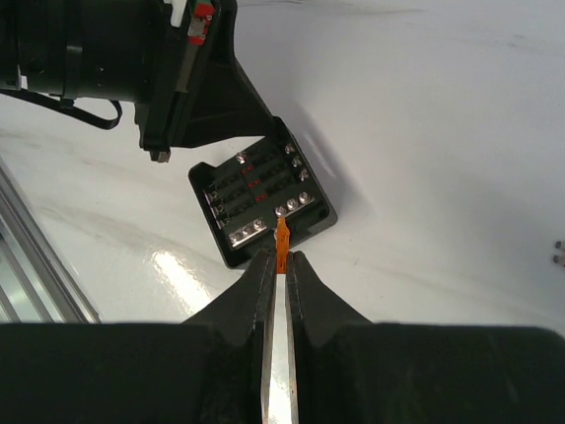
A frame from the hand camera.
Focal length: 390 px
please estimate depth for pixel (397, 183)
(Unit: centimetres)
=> 28.3
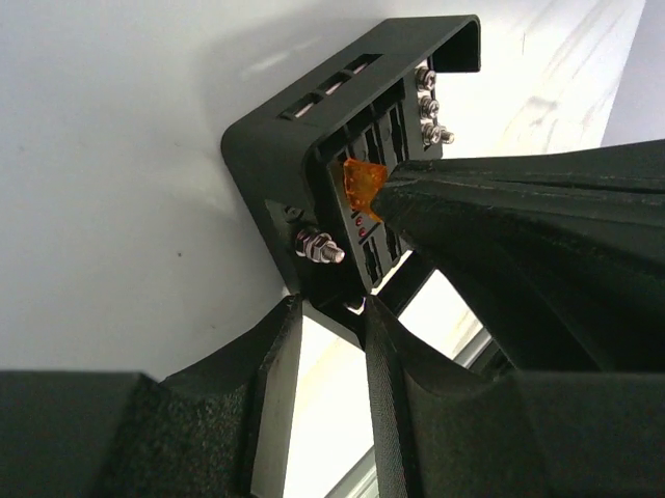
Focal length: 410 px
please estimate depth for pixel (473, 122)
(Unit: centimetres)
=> 22.6
